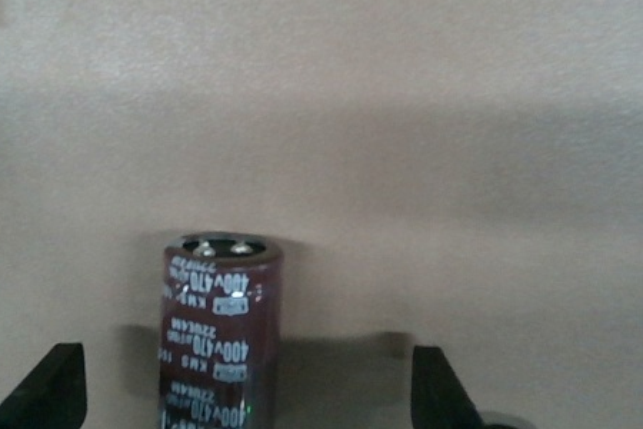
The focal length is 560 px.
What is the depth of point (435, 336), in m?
0.152
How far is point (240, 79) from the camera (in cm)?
14.9
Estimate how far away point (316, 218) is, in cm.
15.2
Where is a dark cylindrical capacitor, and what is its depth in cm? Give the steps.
Location: (223, 278)
Endpoints: (160, 365), (275, 370)
Size in pixels = sqrt((275 - 160)^2 + (370 - 365)^2) = 115 px
Physical size: about 2.8 cm
Distance from the camera = focal length * physical size / size in pixels = 560 * 2.8 / 115 = 13.6 cm
